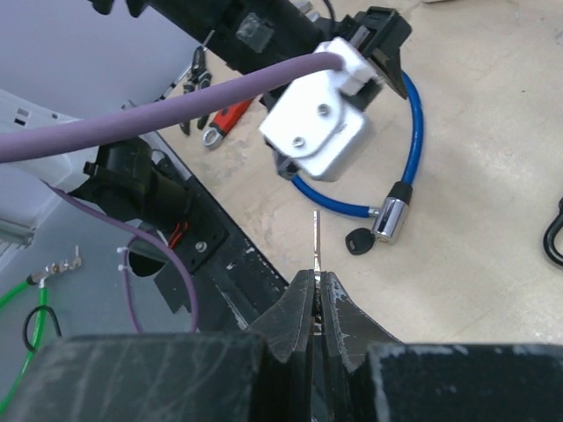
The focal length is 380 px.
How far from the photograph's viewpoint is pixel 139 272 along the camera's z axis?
1.757 feet

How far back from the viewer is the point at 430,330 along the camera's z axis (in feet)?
1.04

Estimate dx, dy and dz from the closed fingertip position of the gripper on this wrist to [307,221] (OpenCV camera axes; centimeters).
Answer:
(1.5, -1.6, 28.1)

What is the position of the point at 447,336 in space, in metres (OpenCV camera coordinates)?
(0.140, 0.106, 0.307)

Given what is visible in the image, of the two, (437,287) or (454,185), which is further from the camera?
(454,185)

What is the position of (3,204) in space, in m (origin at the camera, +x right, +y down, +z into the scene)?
(-0.464, -0.011, 0.693)

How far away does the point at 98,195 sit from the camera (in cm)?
42.2

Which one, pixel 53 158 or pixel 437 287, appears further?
pixel 53 158

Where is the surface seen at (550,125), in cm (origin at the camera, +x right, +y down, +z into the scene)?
(24.6, -7.9, 32.3)

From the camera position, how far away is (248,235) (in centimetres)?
46.7

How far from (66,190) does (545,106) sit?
480mm

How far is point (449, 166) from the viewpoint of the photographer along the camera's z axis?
36.2 centimetres

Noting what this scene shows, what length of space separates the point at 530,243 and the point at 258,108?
1.250ft

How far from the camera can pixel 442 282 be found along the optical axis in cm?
32.7

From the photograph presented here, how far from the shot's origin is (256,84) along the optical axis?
0.14m

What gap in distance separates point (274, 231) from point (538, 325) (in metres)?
0.28

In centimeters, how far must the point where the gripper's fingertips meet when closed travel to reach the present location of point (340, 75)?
9.6

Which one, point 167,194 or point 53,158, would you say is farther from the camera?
point 167,194

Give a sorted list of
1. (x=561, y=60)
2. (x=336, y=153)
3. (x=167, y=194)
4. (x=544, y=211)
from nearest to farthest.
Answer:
(x=336, y=153) < (x=544, y=211) < (x=561, y=60) < (x=167, y=194)

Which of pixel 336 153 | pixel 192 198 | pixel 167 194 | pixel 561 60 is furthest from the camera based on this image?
pixel 192 198

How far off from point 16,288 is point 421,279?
649 millimetres

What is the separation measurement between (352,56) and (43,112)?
13.12 inches

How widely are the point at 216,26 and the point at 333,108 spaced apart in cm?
10.3

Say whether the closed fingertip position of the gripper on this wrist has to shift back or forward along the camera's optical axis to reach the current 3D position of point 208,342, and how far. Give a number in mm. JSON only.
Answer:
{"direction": "back", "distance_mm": 113}

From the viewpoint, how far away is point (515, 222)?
31.1cm

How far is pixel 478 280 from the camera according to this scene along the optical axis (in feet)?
1.02

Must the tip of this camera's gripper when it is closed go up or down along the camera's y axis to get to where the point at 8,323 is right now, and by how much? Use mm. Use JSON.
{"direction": "down", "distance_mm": 150}
